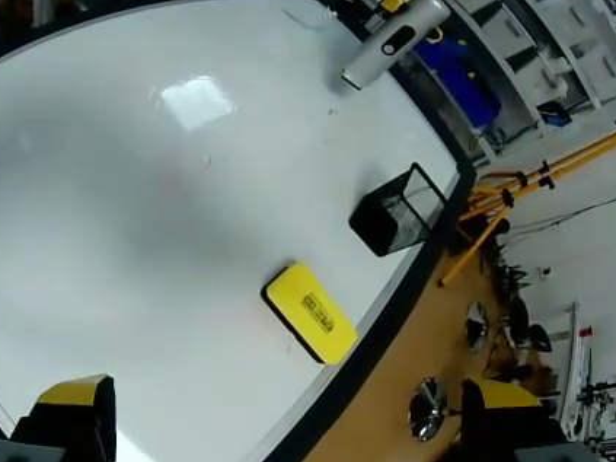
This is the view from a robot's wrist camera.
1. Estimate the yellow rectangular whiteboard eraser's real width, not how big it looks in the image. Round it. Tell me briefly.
That'd be about 2in.
